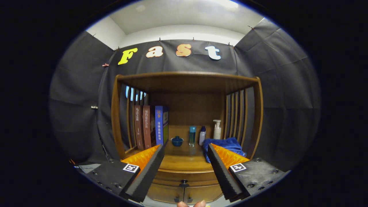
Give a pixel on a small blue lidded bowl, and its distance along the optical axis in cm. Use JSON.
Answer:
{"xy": [177, 141], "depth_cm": 50.0}

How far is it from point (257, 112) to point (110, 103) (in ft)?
4.54

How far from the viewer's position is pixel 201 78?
0.31 m

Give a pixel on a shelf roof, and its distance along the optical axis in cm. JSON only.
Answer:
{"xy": [187, 77], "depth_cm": 31.3}

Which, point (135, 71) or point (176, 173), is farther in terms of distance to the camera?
point (135, 71)

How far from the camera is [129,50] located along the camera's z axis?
1.00 metres

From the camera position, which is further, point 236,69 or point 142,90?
point 236,69

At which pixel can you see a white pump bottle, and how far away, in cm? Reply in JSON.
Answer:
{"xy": [217, 130], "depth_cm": 52.4}

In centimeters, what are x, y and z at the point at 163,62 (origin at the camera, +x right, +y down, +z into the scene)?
(-27.1, -60.7, 96.6)

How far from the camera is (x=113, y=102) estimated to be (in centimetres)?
27.3

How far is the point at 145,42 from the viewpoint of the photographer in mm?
1018

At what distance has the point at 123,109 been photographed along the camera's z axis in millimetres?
921

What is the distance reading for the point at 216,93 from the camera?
0.60 meters

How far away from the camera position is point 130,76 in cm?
28.8

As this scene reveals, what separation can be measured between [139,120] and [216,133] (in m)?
0.44

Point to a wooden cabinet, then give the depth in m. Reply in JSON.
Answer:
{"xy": [115, 114], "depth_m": 0.279}

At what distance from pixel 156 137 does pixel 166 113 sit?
0.18 m

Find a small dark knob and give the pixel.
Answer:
[184, 182]

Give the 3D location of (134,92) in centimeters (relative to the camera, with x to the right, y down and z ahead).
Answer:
(-27.4, -8.8, 44.7)

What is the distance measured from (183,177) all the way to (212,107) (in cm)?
52.7

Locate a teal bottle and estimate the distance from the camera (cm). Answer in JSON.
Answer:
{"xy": [191, 135], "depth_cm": 52.7}

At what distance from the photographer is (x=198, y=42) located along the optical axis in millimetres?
1009
